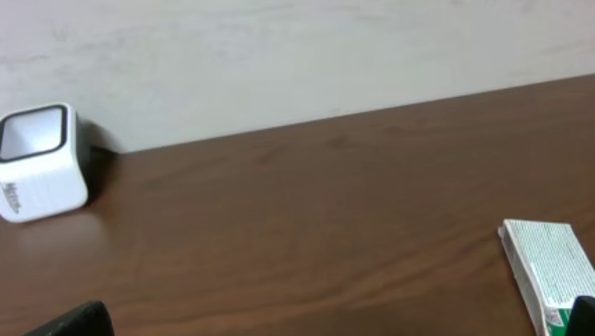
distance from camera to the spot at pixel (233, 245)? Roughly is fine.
40 cm
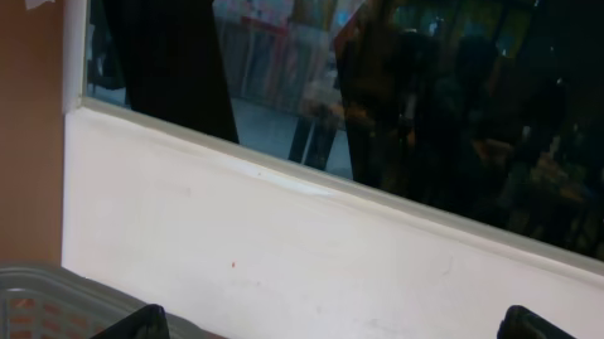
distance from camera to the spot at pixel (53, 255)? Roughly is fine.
80 cm
